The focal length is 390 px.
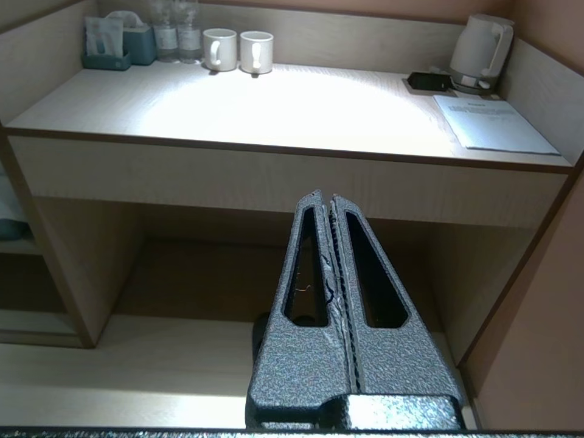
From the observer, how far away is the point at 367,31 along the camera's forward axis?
1.102 meters

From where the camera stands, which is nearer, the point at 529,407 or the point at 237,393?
the point at 529,407

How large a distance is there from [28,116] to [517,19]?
120.9 cm

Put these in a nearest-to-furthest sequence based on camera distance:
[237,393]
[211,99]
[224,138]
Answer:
[224,138], [211,99], [237,393]

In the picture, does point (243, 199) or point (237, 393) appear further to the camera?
point (237, 393)

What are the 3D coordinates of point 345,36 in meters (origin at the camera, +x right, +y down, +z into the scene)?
(0.150, -0.519, 1.114)

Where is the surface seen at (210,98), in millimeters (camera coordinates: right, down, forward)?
(-195, -284, 930)

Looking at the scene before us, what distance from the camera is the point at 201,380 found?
1.180 metres

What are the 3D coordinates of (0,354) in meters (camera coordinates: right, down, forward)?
(-0.896, 0.416, 1.202)

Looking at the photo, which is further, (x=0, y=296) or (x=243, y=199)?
(x=0, y=296)

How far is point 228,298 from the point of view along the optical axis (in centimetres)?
141.3

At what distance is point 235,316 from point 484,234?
0.837 m

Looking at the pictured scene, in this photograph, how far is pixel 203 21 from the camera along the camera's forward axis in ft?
3.608

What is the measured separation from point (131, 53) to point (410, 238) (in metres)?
1.166

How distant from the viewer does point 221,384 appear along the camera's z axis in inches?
46.23

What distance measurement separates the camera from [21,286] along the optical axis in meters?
1.308

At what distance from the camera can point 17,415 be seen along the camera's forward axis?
3.506 feet

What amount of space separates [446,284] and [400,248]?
0.957ft

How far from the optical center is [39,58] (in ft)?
2.833

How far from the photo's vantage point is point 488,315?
1.072 meters

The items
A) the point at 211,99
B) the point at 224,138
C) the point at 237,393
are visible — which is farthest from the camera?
the point at 237,393

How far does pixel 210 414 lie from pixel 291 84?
3.074 feet

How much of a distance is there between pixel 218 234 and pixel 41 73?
0.865 metres
